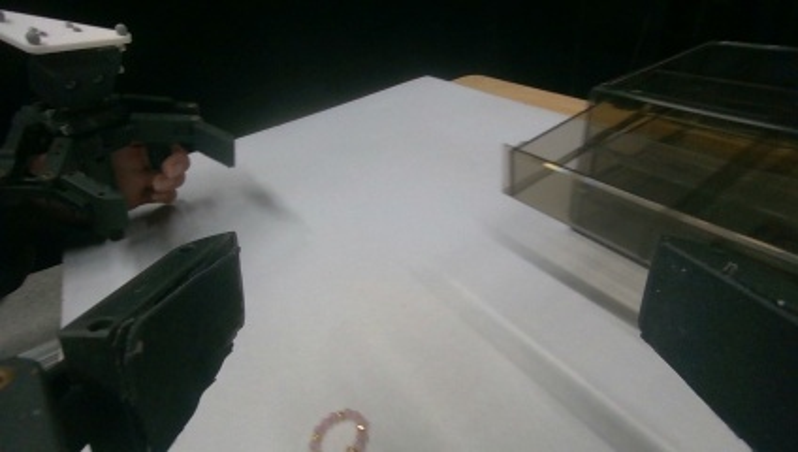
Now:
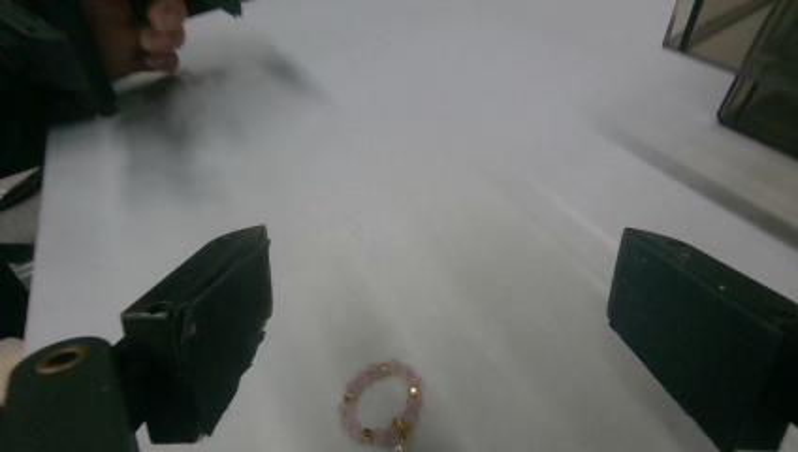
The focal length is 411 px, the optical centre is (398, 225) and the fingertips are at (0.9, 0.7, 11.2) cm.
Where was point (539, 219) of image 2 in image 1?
[452, 305]
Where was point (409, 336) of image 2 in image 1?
[358, 393]
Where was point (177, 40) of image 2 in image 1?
[179, 182]
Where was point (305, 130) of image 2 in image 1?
[280, 245]
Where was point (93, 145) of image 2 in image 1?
[105, 265]
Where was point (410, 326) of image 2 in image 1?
[359, 385]
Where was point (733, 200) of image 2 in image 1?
[577, 282]
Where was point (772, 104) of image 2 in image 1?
[599, 216]
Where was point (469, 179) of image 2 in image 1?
[402, 278]
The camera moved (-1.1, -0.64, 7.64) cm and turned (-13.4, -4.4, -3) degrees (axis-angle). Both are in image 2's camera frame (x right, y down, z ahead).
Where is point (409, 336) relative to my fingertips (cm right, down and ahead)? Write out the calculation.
Same point in image 1: (358, 393)
Lens distortion: small
With the camera's turn undone = (358, 393) rotated by (13.4, 4.4, 3) degrees = (386, 287)
Parallax in y = 287 - 336 = -49 px
Pixels from centre = 287 - 225 = 62 px
Depth = (focal length * move down - pixels from centre * move ahead) / parallax = (411 * (-0.64) - 62 * 7.64) / (-49) = (-263.04 - 473.68) / (-49) = -736.72 / (-49) = 15.0 cm
Right of the camera = (x - centre x) * depth / focal length = (409 - 398) * 15.0 / 411 = 0.4 cm
Down from the camera = (y - centre y) * depth / focal length = (336 - 225) * 15.0 / 411 = 4.1 cm
From the fingertips = (right, down, depth) - fingertips = (0.4, 4.1, 15.0) - (0.9, 0.7, 11.2) = (-0.5, 3.4, 3.8) cm
If I closed now, would that point be between the fingertips? no
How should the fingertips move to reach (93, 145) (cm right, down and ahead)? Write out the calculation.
Same point in image 1: (105, 265)
Lens distortion: small
With the camera's turn undone = (105, 265) rotated by (13.4, 4.4, 3) degrees = (149, 155)
Parallax in x = 149 - 93 = 56 px
Pixels from centre = 149 - 398 = -249 px
Depth = (focal length * move right - pixels from centre * move ahead) / parallax = (411 * (-1.1) - (-249) * 7.64) / 56 = (-452.1 - (-1902.36)) / 56 = 1450.26 / 56 = 25.9 cm
Right of the camera ~ -19.5 cm
Down from the camera ~ -5.1 cm
From the fingertips = (right, down, depth) - fingertips = (-19.5, -5.1, 25.9) - (0.9, 0.7, 11.2) = (-20.4, -5.8, 14.7) cm
If I closed now, would that point be between the fingertips? no
